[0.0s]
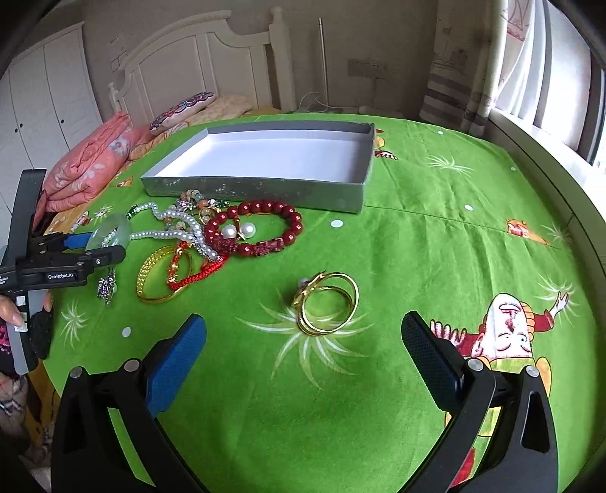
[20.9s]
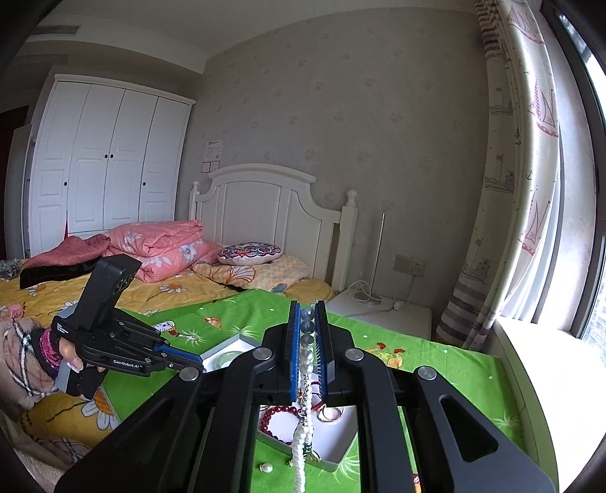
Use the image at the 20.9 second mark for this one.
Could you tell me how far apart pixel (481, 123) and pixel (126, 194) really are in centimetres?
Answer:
283.0 cm or so.
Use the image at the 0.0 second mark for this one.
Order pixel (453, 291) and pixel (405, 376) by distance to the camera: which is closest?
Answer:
Pixel (405, 376), by the look of it.
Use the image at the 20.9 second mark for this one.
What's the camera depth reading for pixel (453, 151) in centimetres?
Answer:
99.3 cm, roughly.
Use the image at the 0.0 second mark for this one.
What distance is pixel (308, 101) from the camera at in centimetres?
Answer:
It's about 94.8 cm away.
